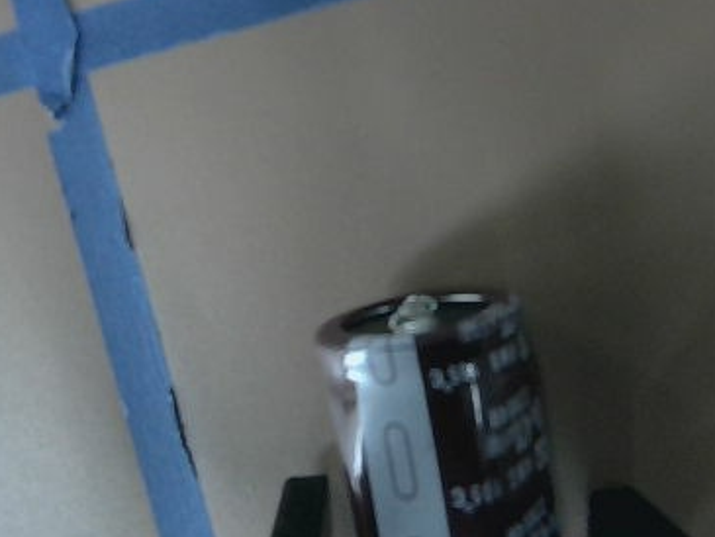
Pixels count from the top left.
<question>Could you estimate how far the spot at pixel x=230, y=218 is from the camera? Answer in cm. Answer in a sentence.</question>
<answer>The spot at pixel x=230, y=218 is at a depth of 15.1 centimetres.</answer>
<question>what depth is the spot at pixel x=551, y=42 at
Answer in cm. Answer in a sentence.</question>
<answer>In camera coordinates, the spot at pixel x=551, y=42 has a depth of 13.6 centimetres.</answer>
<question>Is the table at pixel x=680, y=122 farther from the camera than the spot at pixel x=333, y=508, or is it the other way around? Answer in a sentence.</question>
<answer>Given the table at pixel x=680, y=122 and the spot at pixel x=333, y=508, the farther one from the lens is the spot at pixel x=333, y=508.</answer>
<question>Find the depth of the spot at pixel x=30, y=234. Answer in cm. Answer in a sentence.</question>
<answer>From where the picture was taken, the spot at pixel x=30, y=234 is about 15.9 centimetres away.</answer>
